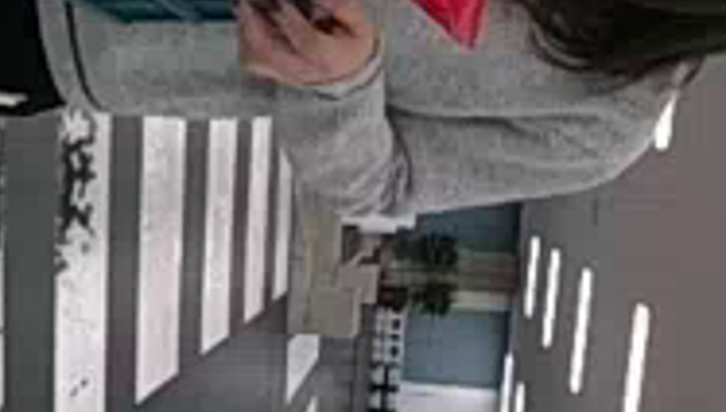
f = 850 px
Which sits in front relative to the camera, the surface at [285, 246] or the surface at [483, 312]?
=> Out of the surface at [285, 246] and the surface at [483, 312], closest to the camera is the surface at [285, 246].
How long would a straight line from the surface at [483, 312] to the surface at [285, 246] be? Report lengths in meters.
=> The surface at [285, 246] lies at a distance from the surface at [483, 312] of about 9.24 m.
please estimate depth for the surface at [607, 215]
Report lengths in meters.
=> The distance between the lens and the surface at [607, 215] is 8.27 m.
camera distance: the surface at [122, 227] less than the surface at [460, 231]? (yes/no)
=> yes
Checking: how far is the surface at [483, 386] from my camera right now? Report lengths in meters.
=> The surface at [483, 386] is at a depth of 14.98 m.
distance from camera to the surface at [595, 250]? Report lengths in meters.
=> From the lens, the surface at [595, 250] is about 8.64 m away.
